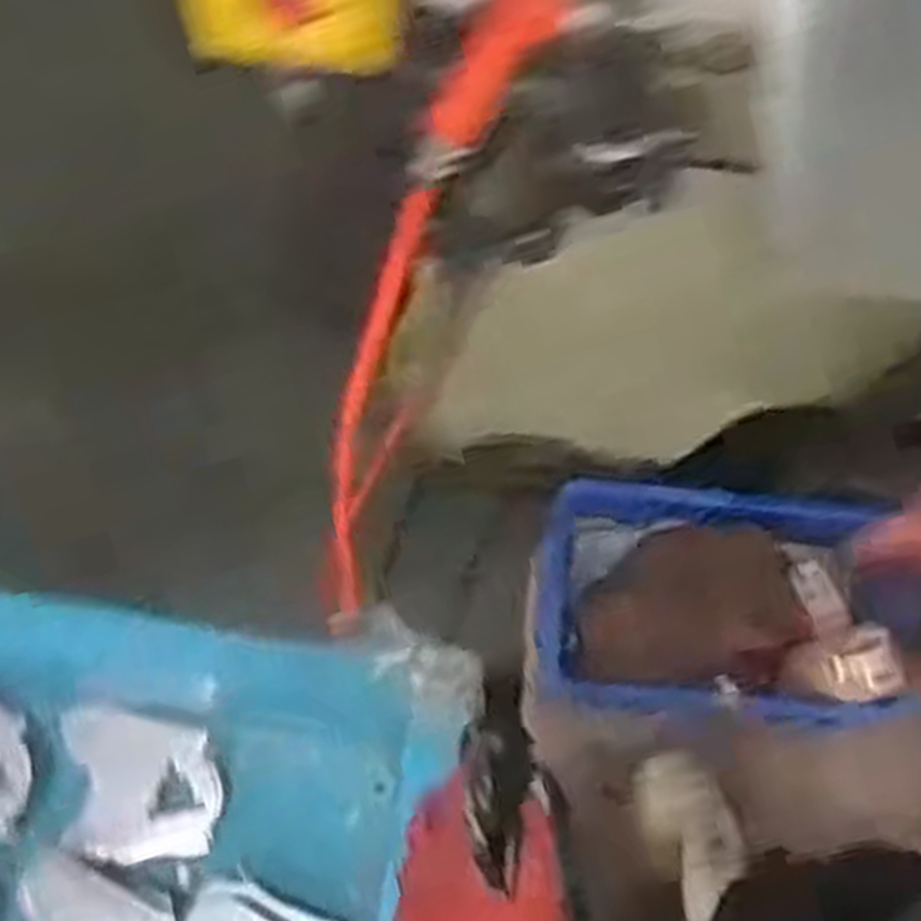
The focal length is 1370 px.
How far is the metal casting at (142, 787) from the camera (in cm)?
124.4
